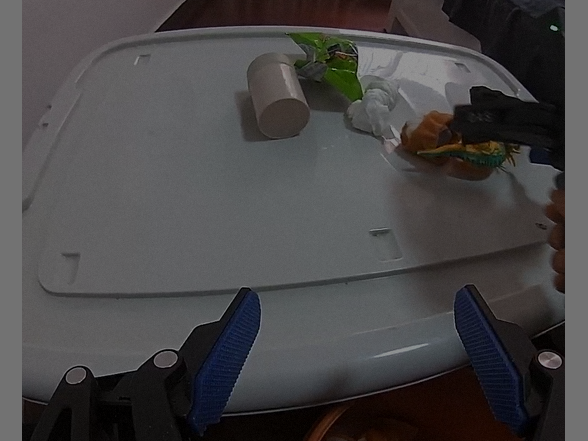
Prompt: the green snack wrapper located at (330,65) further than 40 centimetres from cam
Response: nope

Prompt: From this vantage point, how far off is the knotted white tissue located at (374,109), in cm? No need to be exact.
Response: The knotted white tissue located at (374,109) sits about 29 centimetres away.

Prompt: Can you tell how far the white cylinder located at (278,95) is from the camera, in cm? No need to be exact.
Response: I'd estimate 27 centimetres.

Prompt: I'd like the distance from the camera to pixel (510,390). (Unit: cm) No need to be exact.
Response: Depth: 6 centimetres.

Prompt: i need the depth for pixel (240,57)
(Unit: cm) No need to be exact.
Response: Pixel (240,57) sits about 38 centimetres away.

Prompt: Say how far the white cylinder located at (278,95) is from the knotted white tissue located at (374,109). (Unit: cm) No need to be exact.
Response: Straight line: 9 centimetres.

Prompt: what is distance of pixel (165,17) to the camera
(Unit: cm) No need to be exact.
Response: Around 110 centimetres.

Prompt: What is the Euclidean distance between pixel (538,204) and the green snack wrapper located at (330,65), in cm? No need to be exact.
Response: approx 24 centimetres

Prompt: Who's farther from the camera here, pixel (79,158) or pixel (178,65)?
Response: Pixel (178,65) is the farther one.

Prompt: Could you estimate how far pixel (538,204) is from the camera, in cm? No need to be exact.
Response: 26 centimetres, roughly.

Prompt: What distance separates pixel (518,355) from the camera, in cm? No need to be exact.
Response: Its depth is about 7 centimetres.

